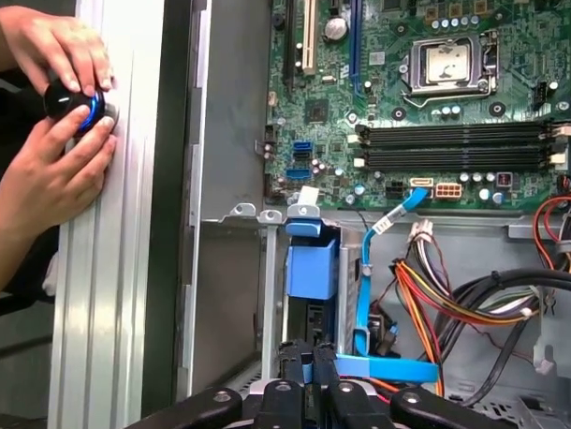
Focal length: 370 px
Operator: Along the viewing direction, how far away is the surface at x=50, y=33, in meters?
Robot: Approximately 0.397 m.
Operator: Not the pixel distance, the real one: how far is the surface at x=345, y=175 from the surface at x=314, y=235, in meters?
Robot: 0.154 m
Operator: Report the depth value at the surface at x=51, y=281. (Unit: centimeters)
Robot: Estimated at 70.4 cm.
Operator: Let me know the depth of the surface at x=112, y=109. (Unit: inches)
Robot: About 16.9 in from the camera.
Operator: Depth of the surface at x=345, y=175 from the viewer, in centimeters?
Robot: I'd say 33.1 cm.
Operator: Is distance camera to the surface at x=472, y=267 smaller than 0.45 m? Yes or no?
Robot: Yes.
